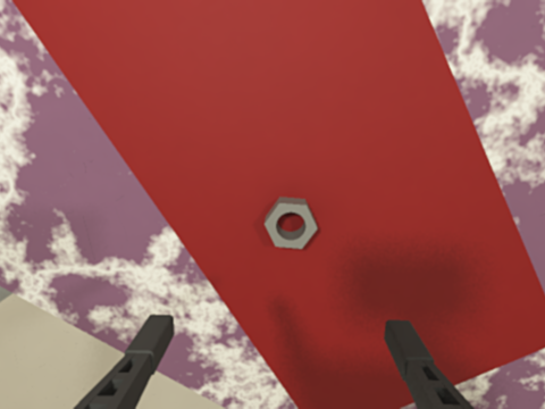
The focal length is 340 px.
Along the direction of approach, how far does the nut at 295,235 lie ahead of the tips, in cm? 16.6 cm
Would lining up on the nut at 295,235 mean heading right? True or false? true
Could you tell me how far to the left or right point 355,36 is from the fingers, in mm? 57 mm to the right
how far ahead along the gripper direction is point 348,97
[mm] 173 mm
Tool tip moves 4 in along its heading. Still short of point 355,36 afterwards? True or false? true
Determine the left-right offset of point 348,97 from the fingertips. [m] 0.053 m to the right
